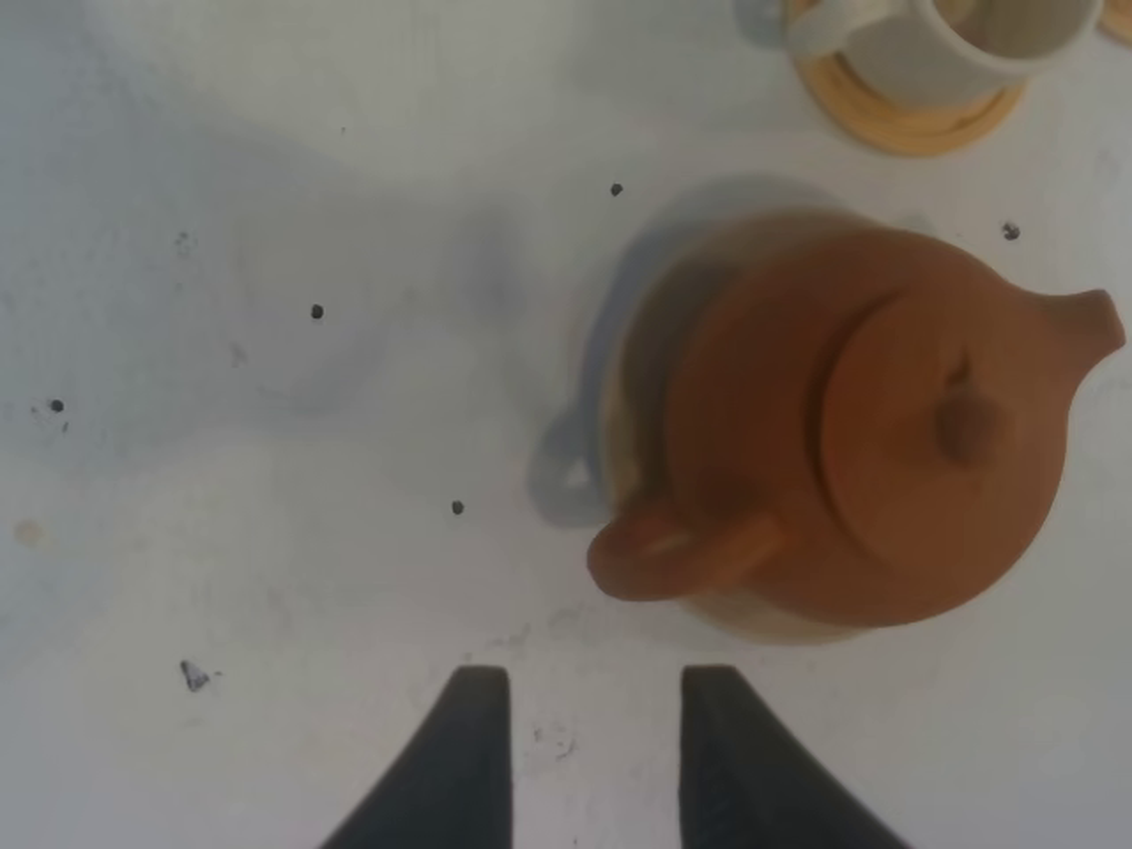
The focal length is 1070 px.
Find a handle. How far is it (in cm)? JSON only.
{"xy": [646, 558], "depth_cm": 22.5}
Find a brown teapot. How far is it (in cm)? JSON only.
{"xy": [871, 393], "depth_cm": 21.2}
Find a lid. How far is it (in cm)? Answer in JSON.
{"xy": [941, 423], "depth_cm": 21.2}
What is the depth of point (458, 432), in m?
0.260
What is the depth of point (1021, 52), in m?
0.269
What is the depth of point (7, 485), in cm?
23.1
